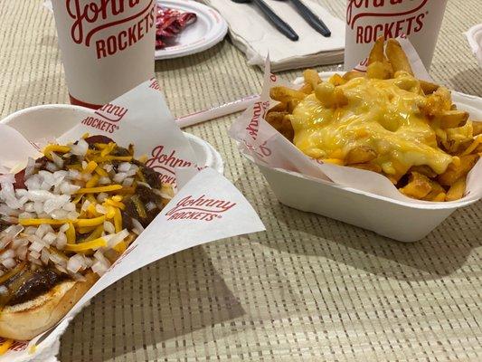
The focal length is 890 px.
Edge to edge, the shredded cheddar cheese located at (99, 189) spans 0.4 centimetres.
In the real world, the longest dimension of the shredded cheddar cheese located at (99, 189) is about 3.0 centimetres.
From the viewpoint of this photo, the shredded cheddar cheese located at (99, 189) is 59.2 centimetres away.
